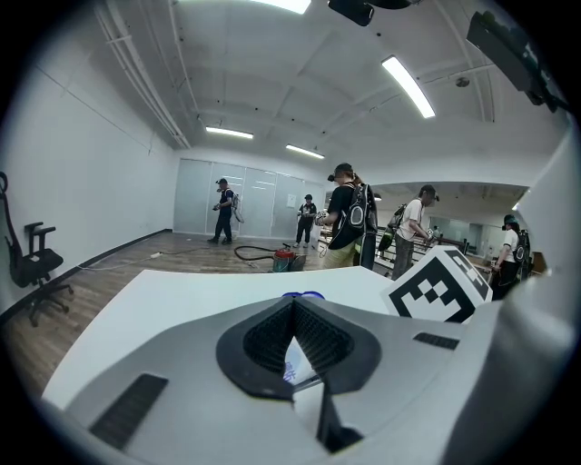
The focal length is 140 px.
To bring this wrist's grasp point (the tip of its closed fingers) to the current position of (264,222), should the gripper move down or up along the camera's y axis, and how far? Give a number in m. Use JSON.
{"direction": "up", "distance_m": 0.329}

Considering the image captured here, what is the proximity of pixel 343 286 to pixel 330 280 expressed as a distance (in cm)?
5.6

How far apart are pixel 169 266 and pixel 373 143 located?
211.54 inches

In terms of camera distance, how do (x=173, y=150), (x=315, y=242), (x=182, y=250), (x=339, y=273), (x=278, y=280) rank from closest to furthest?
(x=278, y=280) → (x=339, y=273) → (x=182, y=250) → (x=173, y=150) → (x=315, y=242)

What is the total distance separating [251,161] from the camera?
4.177 meters

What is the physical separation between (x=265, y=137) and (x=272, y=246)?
12.198ft

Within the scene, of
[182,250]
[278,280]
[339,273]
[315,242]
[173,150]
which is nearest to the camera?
[278,280]

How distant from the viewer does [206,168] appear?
12.214 ft

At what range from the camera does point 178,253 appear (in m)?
2.134

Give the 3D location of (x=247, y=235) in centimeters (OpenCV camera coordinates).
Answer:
(-147.6, 16.0, 451.2)

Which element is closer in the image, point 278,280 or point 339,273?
point 278,280

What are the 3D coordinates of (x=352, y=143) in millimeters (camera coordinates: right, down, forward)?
(2016, -2850, 3823)

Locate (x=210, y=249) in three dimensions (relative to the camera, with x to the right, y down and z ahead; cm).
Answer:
(-178.4, 40.6, 276.0)

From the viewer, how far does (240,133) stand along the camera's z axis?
284.8cm

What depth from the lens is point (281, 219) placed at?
486.0 cm

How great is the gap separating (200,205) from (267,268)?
328.2 centimetres

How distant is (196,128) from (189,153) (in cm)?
87.5

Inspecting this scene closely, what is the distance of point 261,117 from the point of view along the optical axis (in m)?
3.079

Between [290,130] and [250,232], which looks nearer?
[290,130]

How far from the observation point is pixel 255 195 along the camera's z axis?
4416 mm

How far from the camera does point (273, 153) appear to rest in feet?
14.389

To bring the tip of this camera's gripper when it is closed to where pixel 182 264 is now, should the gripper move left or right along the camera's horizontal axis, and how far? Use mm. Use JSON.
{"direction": "left", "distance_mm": 1708}

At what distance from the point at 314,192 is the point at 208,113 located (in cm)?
439.9

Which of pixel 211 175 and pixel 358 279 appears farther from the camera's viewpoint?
pixel 211 175

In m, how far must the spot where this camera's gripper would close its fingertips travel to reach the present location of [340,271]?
0.544

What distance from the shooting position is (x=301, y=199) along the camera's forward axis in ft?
16.509

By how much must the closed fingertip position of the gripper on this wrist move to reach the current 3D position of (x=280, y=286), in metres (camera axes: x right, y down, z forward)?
(-0.042, 0.120, 0.298)
